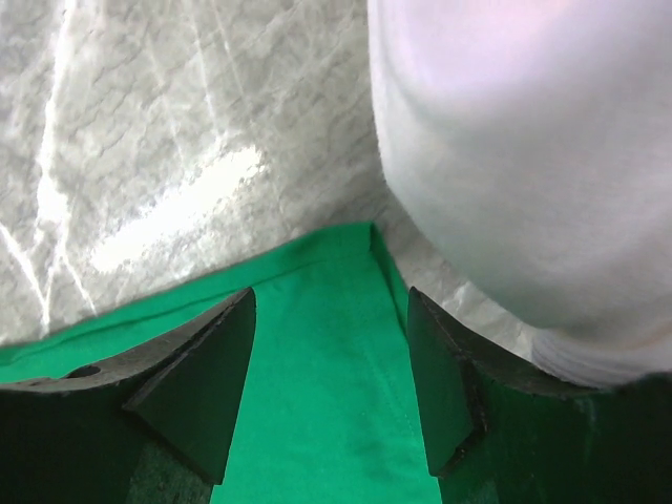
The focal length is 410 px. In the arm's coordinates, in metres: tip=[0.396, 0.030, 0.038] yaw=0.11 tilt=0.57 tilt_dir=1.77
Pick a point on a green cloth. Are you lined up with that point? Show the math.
Green cloth: pixel (328, 427)
Where the gripper would land: (335, 275)
Offset right in the image ≈ -0.005 m
Offset up in the image ≈ -0.080 m
Image right, in the arm's axes = (cos(yaw), sin(yaw)) = (cos(0.11), sin(0.11)) = (0.994, 0.110)
Image up, in the arm's axes = (-sin(yaw), cos(yaw)) = (-0.110, 0.994)
Move = offset right × image right + offset up × image up = -0.005 × (0.994, 0.110) + (-0.080) × (-0.110, 0.994) = (0.004, -0.080) m
Target = tip + move = (0.396, 0.030) + (0.004, -0.080) = (0.400, -0.050) m
Length of the move = √(0.004² + (-0.080)²) = 0.080 m
Lined up (within 0.02 m)? 0.080 ≥ 0.02, so no
